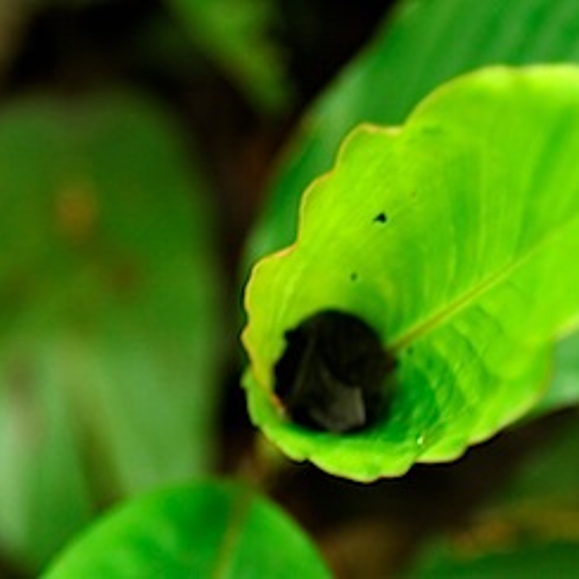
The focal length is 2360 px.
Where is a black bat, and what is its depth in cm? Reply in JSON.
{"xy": [333, 373], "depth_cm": 70.8}
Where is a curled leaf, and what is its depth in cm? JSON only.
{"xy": [466, 252], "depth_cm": 64.1}
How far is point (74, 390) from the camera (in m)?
1.020
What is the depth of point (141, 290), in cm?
104.5
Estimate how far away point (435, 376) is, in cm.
66.6
